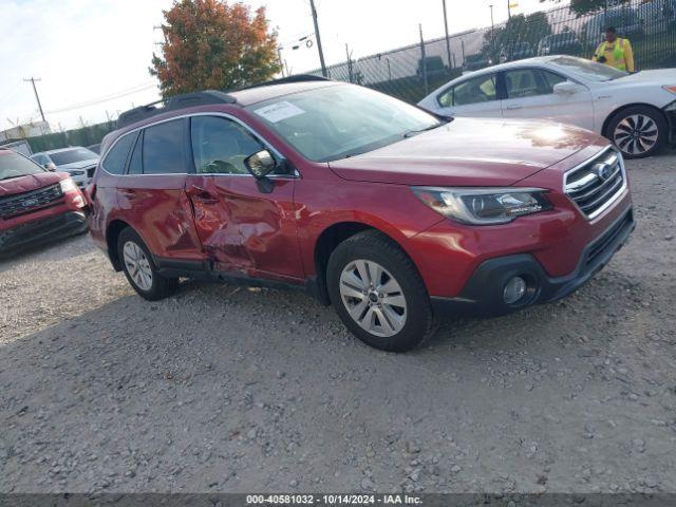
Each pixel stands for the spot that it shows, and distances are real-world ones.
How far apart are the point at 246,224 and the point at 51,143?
40.2 metres

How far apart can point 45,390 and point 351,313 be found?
7.74 ft

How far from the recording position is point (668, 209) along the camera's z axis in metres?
5.43

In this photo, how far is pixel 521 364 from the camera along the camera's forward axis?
334 centimetres

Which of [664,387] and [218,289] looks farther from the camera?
[218,289]

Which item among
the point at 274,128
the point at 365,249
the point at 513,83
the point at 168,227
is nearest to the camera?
the point at 365,249

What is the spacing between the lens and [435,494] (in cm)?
251

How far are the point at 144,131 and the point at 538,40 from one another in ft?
46.7

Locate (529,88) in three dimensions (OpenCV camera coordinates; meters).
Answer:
(2.69, -2.32, 8.09)

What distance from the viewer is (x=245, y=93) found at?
461cm

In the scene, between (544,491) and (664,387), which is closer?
(544,491)

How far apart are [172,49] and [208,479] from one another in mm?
20737

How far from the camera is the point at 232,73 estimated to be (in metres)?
21.7

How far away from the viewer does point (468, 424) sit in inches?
115

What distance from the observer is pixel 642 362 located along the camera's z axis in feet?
10.2

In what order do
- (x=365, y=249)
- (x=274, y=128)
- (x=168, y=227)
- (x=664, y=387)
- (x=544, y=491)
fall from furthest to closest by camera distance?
(x=168, y=227) → (x=274, y=128) → (x=365, y=249) → (x=664, y=387) → (x=544, y=491)

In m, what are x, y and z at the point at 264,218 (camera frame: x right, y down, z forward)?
(-0.50, -0.24, 3.96)

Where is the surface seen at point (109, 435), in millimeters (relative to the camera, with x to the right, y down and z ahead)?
(-1372, 1093, 3465)

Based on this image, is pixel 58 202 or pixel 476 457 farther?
pixel 58 202

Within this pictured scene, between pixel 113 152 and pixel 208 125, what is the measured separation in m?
1.70

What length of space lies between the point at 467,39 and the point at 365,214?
17.3 metres

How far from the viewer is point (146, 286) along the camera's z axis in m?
5.65

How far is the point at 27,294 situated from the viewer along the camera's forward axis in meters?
7.06
